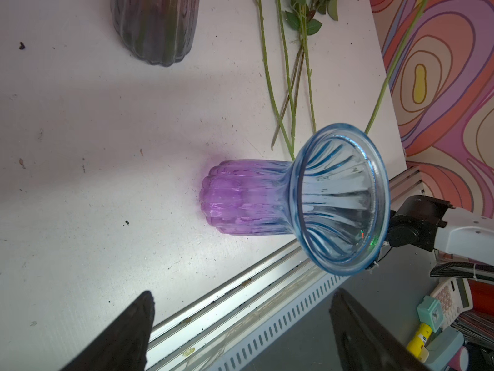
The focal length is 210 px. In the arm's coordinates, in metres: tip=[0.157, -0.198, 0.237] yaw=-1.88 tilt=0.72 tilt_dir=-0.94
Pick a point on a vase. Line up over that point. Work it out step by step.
Vase: pixel (155, 25)
Where the gripper would land: (164, 238)
Error right in the picture ≈ -0.027 m
Error up in the picture ≈ 0.232 m
Picture right, in the arm's axes = (cos(yaw), sin(yaw)) = (cos(-1.88), sin(-1.88)) = (-0.304, -0.953)
Picture up, in the arm's axes = (-sin(yaw), cos(yaw)) = (0.953, -0.304)
Move = error right * picture right + error up * picture up = -0.027 * (-0.304, -0.953) + 0.232 * (0.953, -0.304) = (0.229, -0.045) m
New position = tip + move = (0.157, -0.198) + (0.229, -0.045) = (0.386, -0.243) m
Length of the move = sqrt(0.229^2 + (-0.045)^2) = 0.233 m
Lined up to begin with (within 0.02 m)? 0.233 >= 0.02, so no
